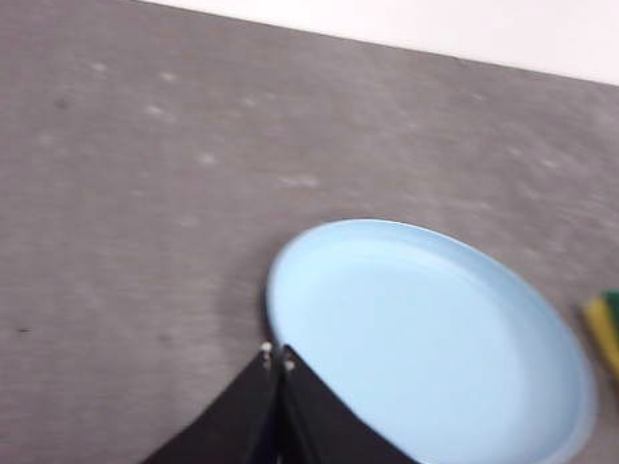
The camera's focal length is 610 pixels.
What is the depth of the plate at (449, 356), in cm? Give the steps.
True span ≈ 20.5 cm
Opposite edges: (296, 238), (575, 452)
Span in pixels = √((575 - 296)² + (452 - 238)²) = 352 px
Distance = focal length × true span / span in pixels = 610 × 20.5 / 352 = 35.5 cm
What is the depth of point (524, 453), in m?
0.34
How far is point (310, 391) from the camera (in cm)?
10.6
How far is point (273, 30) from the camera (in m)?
0.77
